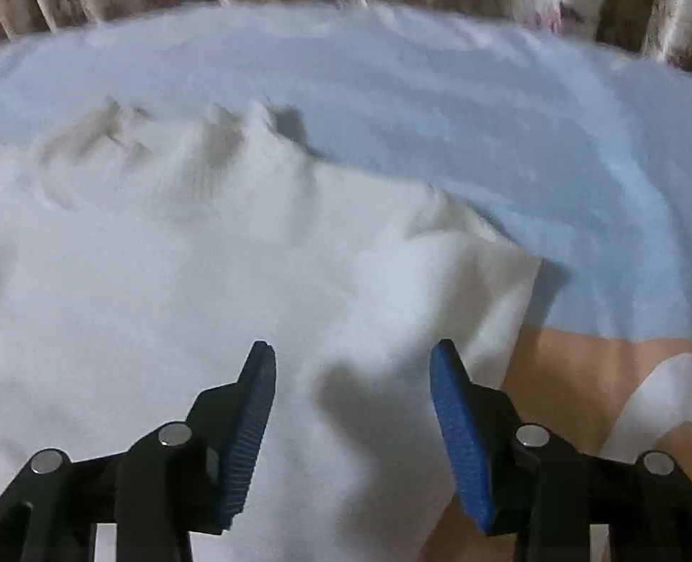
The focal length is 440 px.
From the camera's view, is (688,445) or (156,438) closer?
(156,438)

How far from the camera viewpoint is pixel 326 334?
0.478 feet

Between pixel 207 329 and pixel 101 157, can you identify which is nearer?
pixel 207 329

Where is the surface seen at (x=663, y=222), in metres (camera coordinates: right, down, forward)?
(0.144, -0.023, 0.161)

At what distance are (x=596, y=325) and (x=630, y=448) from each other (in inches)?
1.93

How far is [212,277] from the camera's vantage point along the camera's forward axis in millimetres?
167

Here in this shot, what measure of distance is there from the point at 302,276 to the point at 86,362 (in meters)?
0.094

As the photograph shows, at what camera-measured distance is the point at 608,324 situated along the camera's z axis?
0.147 meters

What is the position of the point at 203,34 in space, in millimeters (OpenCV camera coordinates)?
(-115, -195, 301)

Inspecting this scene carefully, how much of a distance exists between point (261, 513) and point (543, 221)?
0.155m

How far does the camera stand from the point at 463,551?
11.4cm

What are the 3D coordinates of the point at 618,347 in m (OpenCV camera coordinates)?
(0.102, 0.027, 0.141)

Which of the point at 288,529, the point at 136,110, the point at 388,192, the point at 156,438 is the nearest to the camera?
the point at 156,438

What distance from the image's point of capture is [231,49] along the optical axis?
0.915ft

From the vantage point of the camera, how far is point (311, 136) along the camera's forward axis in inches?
8.58

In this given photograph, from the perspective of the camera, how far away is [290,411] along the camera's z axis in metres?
0.130

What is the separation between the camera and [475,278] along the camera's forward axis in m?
0.143

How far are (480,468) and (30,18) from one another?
3.049 ft

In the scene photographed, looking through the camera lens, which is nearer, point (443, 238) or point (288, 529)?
point (288, 529)

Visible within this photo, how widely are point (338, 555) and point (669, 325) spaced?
14.5 centimetres

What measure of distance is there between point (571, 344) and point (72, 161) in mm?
278

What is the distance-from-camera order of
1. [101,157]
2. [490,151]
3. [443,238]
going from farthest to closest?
[101,157]
[490,151]
[443,238]

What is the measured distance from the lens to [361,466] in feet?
0.389
